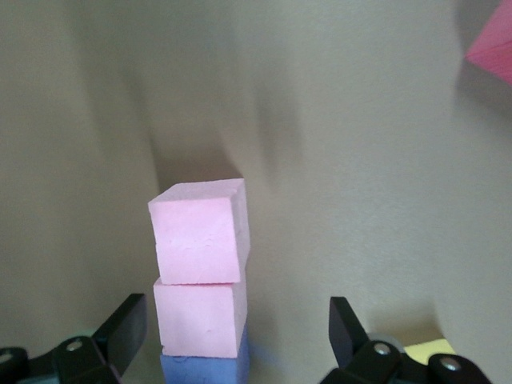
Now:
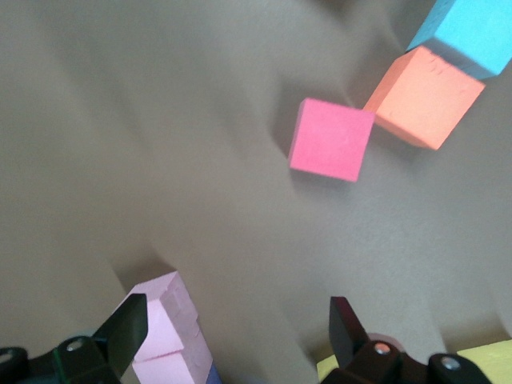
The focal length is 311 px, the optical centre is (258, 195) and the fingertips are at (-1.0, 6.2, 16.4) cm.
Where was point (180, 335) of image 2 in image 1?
[239, 262]
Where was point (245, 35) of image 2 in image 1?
out of view
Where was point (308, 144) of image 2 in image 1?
out of view
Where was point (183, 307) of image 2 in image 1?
[243, 228]
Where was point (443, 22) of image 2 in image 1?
out of view
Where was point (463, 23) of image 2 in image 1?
out of view
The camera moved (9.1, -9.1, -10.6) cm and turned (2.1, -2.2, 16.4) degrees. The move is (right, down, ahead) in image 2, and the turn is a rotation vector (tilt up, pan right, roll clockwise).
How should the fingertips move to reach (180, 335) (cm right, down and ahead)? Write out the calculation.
Same point in image 1: (239, 262)
Lens distortion: small
Corrected for the turn = (239, 262) rotated by (-2.1, 2.2, -16.4) degrees = (272, 275)
Parallax in x = 272 - 180 = 92 px
Pixels from centre = 272 - 258 = 14 px
Depth = (focal length * move right - pixels from centre * move ahead) / parallax = (311 * 9.1 - 14 * (-10.6)) / 92 = (2830.1 - (-148.4)) / 92 = 2978.5 / 92 = 32.4 cm
Right of the camera = (x - centre x) * depth / focal length = (180 - 258) * 32.4 / 311 = -8.1 cm
Down from the camera = (y - centre y) * depth / focal length = (335 - 195) * 32.4 / 311 = 14.6 cm
Offset = (right, down, depth) - fingertips = (-8.1, 14.6, 32.4) - (-1.0, 6.2, 16.4) = (-7.1, 8.4, 16.0) cm
Between the fingers? no
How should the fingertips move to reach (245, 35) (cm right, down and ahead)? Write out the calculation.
Same point in image 1: out of view, so can't triangulate
Estimated depth ≈ 30.1 cm
Right of the camera = (x - centre x) * depth / focal length = (245 - 258) * 30.1 / 311 = -1.3 cm
Down from the camera = (y - centre y) * depth / focal length = (35 - 195) * 30.1 / 311 = -15.5 cm
Offset = (right, down, depth) - fingertips = (-1.3, -15.5, 30.1) - (-1.0, 6.2, 16.4) = (-0.3, -21.7, 13.7) cm
Between the fingers? no
